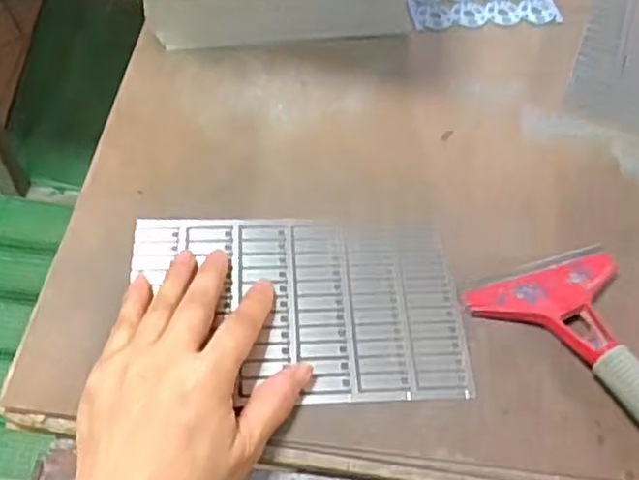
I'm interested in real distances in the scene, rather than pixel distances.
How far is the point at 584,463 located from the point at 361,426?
4.67 inches

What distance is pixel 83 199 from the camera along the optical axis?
1.382 ft

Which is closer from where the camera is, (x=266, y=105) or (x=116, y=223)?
(x=116, y=223)

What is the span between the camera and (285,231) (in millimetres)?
421

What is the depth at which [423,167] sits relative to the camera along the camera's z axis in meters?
0.458

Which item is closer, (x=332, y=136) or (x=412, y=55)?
(x=332, y=136)

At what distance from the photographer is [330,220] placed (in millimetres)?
429

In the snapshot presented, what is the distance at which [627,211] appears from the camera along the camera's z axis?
45.8 centimetres

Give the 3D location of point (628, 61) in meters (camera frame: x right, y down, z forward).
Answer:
(0.233, -0.134, 0.506)

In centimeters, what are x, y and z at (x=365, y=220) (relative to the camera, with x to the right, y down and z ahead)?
(2.9, -1.3, 43.0)

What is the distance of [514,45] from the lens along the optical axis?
1.770 feet

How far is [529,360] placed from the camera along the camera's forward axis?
1.260ft

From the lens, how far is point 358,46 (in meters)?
0.534

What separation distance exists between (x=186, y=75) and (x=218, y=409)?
0.269 metres

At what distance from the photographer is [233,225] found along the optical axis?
422 millimetres

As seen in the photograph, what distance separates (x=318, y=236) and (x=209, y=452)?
0.157 m

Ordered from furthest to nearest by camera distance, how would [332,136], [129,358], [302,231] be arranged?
[332,136] → [302,231] → [129,358]

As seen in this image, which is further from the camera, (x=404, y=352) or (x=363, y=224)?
(x=363, y=224)

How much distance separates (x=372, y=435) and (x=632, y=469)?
0.137 meters

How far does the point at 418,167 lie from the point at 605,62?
0.177 m

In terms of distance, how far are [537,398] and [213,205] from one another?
0.226 meters

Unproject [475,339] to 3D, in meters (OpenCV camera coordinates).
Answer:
(0.090, 0.057, 0.387)

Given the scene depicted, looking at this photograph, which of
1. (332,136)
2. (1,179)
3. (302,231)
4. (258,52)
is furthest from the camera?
(1,179)
